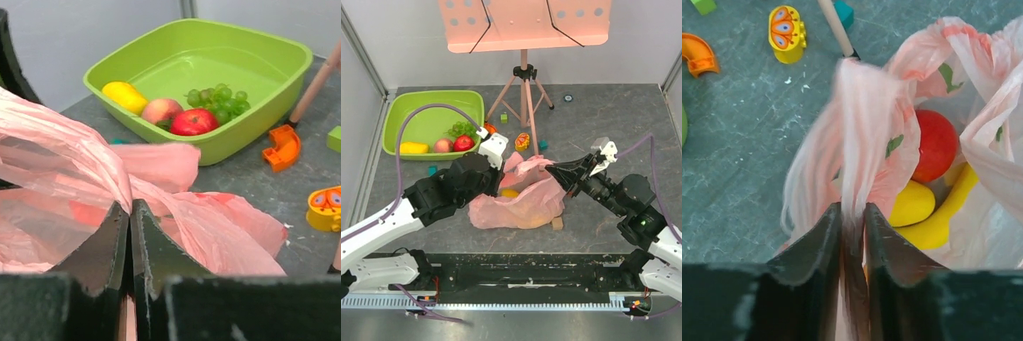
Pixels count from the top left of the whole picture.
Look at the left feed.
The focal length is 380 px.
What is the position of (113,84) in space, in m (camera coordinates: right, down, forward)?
(-0.106, -0.158, 0.688)

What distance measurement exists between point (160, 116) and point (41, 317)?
55.1cm

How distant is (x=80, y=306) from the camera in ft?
0.13

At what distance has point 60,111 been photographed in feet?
2.77

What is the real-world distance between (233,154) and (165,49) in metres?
0.32

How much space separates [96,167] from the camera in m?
0.14

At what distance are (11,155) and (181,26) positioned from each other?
0.69 m

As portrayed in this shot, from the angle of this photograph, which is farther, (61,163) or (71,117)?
(71,117)

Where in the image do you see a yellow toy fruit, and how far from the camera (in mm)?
[125, 95], 663 mm

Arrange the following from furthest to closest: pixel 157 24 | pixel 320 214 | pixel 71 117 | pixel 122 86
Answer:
pixel 157 24
pixel 71 117
pixel 122 86
pixel 320 214

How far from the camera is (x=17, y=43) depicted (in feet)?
2.38

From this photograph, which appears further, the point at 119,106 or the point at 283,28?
the point at 283,28

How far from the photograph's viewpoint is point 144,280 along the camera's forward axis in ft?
0.24

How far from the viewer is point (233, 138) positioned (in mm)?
528

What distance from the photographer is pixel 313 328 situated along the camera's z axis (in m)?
0.03

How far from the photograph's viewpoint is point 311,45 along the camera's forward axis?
746 millimetres

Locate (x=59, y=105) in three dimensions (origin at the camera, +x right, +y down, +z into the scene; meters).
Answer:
(-0.257, -0.150, 0.849)

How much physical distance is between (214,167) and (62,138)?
0.45 meters
